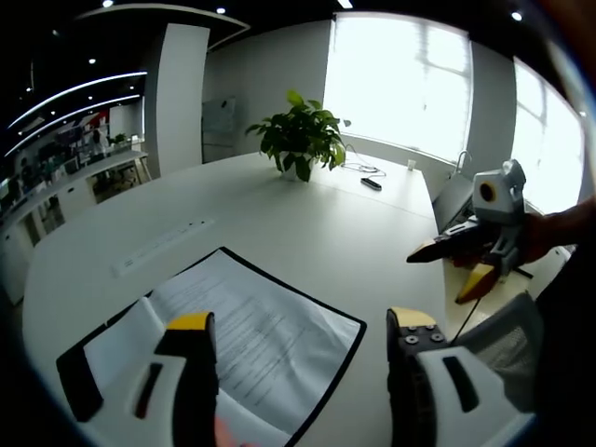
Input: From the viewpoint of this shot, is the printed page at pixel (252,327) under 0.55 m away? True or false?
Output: true
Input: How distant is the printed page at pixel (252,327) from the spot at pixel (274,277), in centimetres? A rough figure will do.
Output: 11 cm
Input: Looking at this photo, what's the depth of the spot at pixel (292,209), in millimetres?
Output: 577 mm
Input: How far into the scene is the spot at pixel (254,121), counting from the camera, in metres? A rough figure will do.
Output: 2.62 m
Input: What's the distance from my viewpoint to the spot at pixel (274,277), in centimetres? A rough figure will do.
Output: 34 cm
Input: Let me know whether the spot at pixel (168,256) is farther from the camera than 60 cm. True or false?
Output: false
